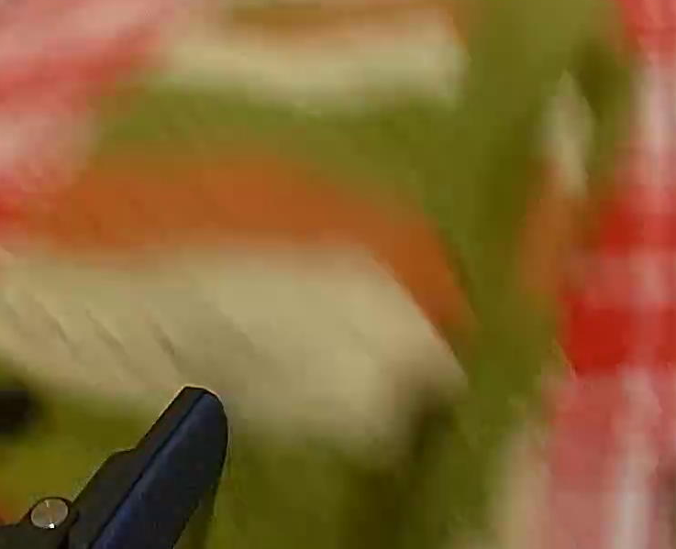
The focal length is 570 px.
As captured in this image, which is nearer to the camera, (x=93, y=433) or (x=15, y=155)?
(x=93, y=433)

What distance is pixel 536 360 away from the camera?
0.142 metres

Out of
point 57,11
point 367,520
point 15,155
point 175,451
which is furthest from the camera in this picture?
point 57,11

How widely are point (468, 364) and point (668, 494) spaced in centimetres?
6.3

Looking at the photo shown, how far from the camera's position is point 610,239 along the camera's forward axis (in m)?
0.169

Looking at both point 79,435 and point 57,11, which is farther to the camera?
point 57,11

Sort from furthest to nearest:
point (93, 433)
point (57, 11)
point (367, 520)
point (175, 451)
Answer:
point (57, 11) > point (93, 433) > point (367, 520) > point (175, 451)

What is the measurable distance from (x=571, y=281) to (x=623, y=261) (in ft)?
0.062

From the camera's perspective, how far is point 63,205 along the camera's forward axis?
198 mm

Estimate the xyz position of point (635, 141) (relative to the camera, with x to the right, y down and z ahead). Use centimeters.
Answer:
(11.3, -5.1, 19.1)

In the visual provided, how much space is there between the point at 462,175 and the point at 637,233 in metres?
0.064

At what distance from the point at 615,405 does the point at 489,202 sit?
0.069 m

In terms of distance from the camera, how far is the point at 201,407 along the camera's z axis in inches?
4.50

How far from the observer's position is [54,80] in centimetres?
41.6

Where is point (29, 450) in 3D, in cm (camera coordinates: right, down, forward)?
(-10.0, 5.6, 15.4)

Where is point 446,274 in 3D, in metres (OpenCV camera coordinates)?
(0.029, 0.000, 0.149)

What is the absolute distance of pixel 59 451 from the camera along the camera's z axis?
0.152m

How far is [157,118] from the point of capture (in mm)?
213

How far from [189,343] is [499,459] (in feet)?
0.287

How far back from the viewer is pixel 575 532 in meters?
0.120

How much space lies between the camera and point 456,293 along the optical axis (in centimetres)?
14.7

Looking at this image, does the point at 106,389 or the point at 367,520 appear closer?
the point at 367,520

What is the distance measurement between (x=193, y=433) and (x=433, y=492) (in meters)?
0.060
